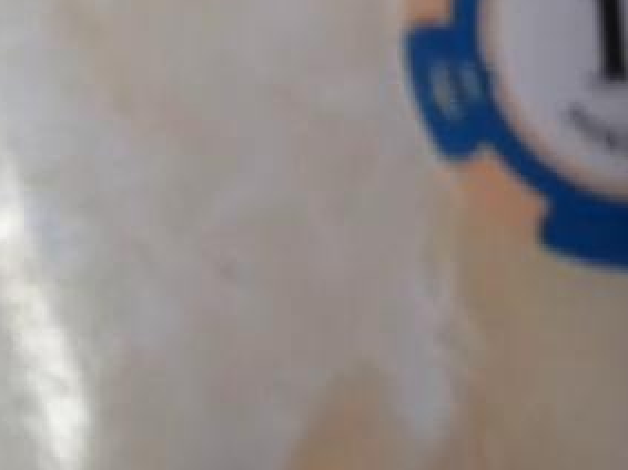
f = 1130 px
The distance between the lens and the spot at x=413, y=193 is 9.2 cm.
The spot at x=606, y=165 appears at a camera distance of 9.0 cm.
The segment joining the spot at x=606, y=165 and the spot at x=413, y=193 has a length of 1.6 cm.
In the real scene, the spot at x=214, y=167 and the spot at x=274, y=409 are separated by 2.1 cm, point to point.
